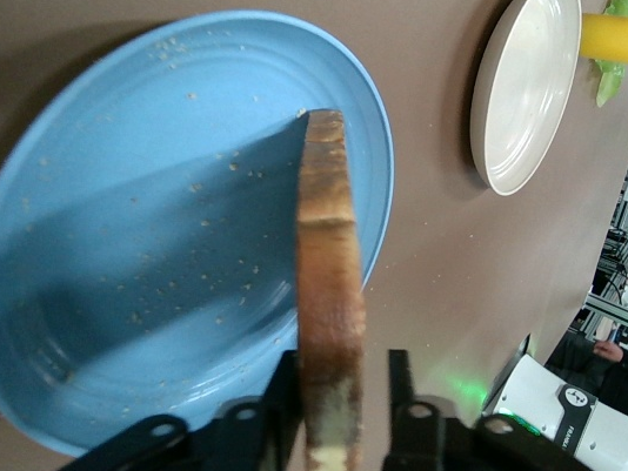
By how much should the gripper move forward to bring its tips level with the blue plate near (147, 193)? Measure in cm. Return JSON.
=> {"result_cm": 1.8}
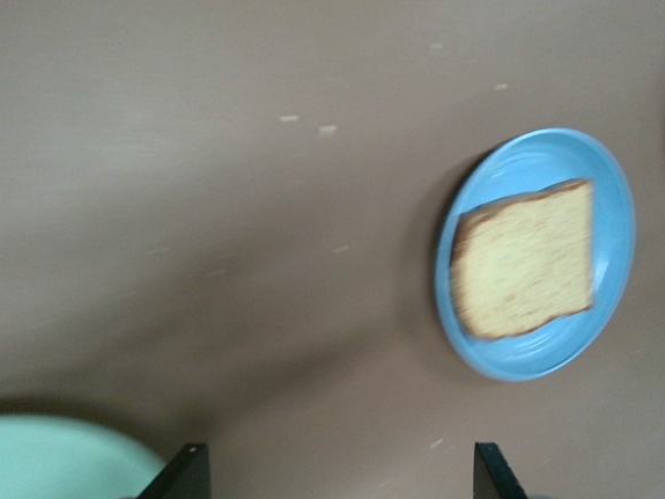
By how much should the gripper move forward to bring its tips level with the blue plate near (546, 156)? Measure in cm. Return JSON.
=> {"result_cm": 20.2}
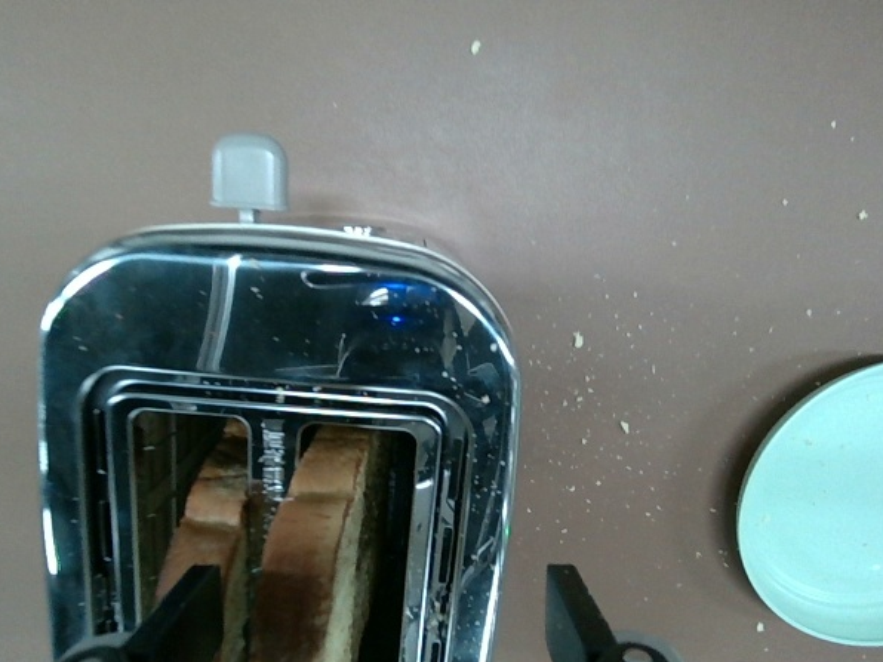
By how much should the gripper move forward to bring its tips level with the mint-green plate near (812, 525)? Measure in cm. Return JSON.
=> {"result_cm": 21.2}
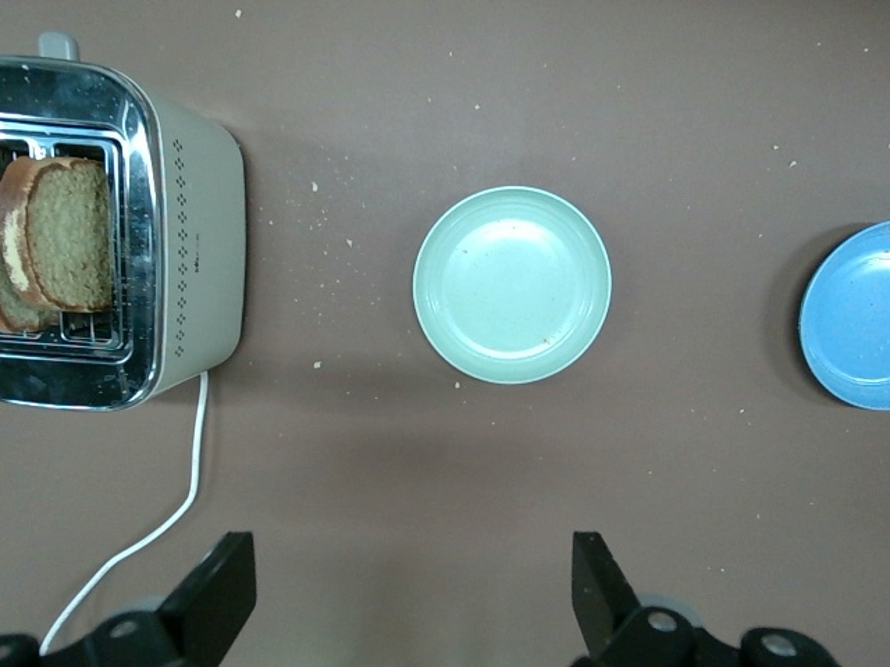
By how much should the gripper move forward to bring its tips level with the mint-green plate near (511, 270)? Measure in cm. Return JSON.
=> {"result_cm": 40.4}
